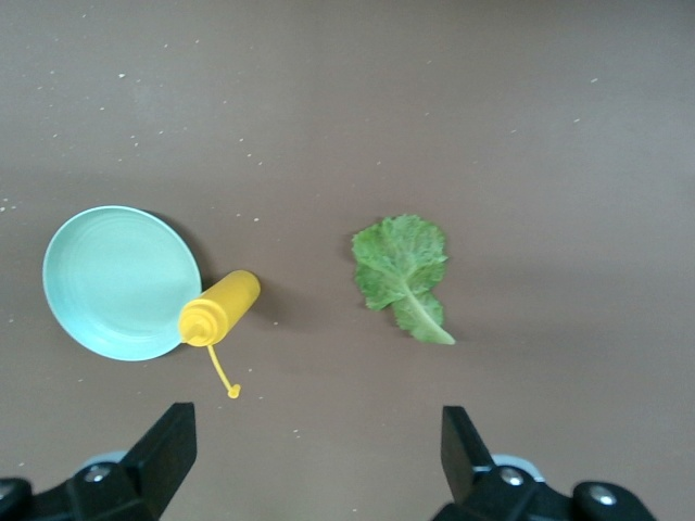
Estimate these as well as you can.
hmm, the yellow squeeze bottle at (209, 317)... left of my hand or right? Answer in a sentence. In the photo, the yellow squeeze bottle at (209, 317) is found to the left of the gripper.
After going 13 inches forward, am I still short of the yellow squeeze bottle at (209, 317)? (Y/N) N.
